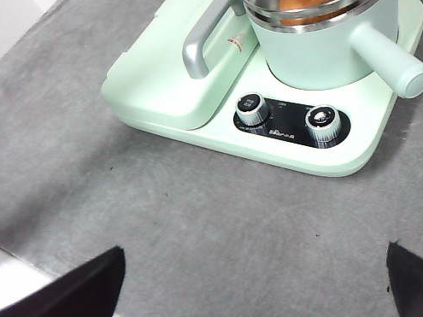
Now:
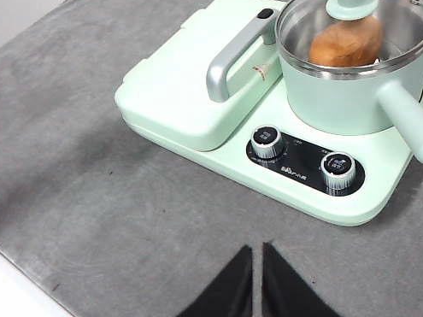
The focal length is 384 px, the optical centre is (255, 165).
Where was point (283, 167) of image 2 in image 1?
[271, 131]
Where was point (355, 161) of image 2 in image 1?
[338, 111]
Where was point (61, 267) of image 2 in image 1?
[77, 263]
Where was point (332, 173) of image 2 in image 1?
[318, 127]
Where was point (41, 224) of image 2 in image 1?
[53, 226]
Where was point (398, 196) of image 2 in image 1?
[389, 141]
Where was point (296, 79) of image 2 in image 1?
[270, 40]
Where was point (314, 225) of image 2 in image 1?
[310, 182]
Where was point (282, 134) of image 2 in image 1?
[266, 99]
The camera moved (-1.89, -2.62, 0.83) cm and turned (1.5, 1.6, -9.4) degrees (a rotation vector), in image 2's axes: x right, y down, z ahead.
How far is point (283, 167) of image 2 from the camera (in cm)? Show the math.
Same point in image 1: (271, 131)
Lens distortion: small
With the camera's turn undone = (271, 131) rotated by (-1.5, -1.6, 9.4) degrees = (265, 143)
Shift in y = 143 - 167 = -24 px
Pixels from centre = 143 - 165 = -22 px
Depth = (focal length · move down - pixels from centre · move ahead) / shift = (384 · (-2.62) - (-22) · 0.83) / (-24) = (-1006.08 - (-18.26)) / (-24) = -987.82 / (-24) = 41.2 cm
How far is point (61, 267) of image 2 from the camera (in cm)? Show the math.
Same point in image 1: (77, 263)
Lens distortion: small
With the camera's turn undone = (77, 263) rotated by (-1.5, -1.6, 9.4) degrees = (48, 243)
Shift in y = 243 - 267 = -24 px
Pixels from centre = 243 - 165 = 78 px
Depth = (focal length · move down - pixels from centre · move ahead) / shift = (384 · (-2.62) - 78 · 0.83) / (-24) = (-1006.08 - 64.74) / (-24) = -1070.82 / (-24) = 44.6 cm
